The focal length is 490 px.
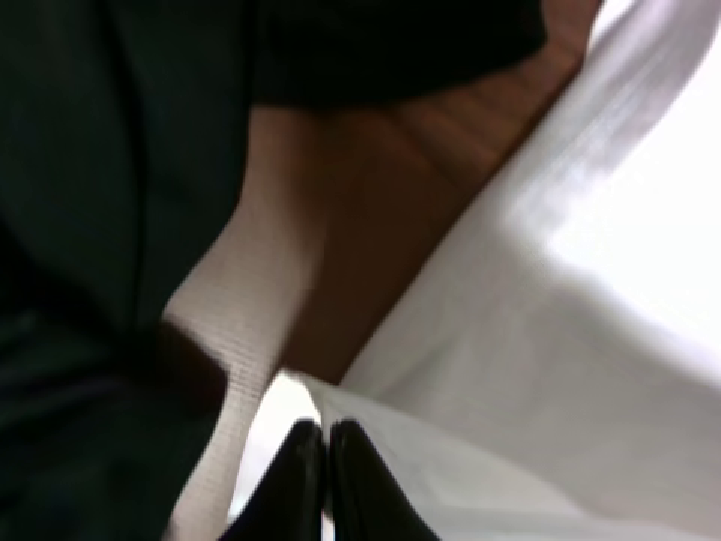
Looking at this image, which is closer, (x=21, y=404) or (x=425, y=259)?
(x=21, y=404)

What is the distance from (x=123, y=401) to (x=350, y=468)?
0.409 feet

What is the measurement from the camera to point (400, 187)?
7.67 inches

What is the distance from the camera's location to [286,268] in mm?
194

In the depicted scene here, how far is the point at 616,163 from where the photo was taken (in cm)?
19.3

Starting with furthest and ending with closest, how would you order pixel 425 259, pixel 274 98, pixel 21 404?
pixel 425 259 > pixel 274 98 > pixel 21 404

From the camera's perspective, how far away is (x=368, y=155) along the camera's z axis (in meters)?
0.191

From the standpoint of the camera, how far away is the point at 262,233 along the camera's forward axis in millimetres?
191

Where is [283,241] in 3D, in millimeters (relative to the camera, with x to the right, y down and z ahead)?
(-31, -12, 193)

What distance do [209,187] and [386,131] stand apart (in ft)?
0.234

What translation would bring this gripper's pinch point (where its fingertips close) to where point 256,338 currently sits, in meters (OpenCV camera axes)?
(-0.035, -0.006, 0.102)

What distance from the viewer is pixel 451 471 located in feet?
0.695

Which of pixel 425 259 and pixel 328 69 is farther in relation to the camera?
pixel 425 259

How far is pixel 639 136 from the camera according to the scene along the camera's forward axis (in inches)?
7.57

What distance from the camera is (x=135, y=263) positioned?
17.7 cm

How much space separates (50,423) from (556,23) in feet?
0.768

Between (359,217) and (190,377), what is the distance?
94 millimetres

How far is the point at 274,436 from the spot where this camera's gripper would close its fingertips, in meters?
0.118

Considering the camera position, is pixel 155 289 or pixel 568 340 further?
pixel 568 340

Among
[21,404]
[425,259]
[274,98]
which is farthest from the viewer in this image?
[425,259]

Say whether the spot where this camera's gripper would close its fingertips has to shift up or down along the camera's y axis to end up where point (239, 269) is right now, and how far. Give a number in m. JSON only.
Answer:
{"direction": "up", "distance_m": 0.034}

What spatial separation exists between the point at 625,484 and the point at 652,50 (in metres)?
0.180

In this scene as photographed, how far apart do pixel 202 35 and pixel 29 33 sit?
5.7cm

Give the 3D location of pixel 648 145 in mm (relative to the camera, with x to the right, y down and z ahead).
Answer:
(110, -48, 194)

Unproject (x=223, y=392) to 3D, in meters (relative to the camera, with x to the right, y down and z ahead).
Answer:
(-0.057, 0.051, 0.199)

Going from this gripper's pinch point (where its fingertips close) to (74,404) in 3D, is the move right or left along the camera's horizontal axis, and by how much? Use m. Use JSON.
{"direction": "left", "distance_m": 0.090}

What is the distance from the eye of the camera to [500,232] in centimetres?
19.4
